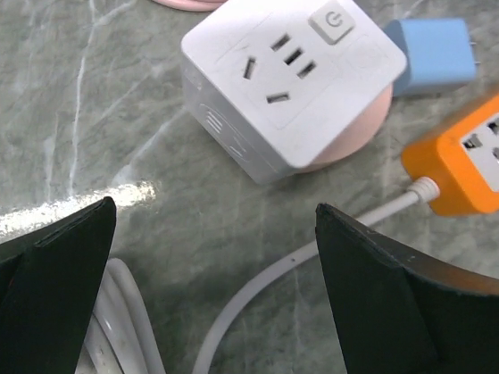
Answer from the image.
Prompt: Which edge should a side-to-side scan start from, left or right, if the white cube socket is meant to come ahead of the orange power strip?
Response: left

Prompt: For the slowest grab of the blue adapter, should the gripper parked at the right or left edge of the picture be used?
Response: left

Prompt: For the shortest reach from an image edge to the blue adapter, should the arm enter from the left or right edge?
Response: right

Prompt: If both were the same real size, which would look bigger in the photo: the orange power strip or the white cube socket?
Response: the white cube socket

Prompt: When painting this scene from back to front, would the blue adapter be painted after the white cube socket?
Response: no

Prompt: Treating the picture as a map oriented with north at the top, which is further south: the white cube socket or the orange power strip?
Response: the orange power strip

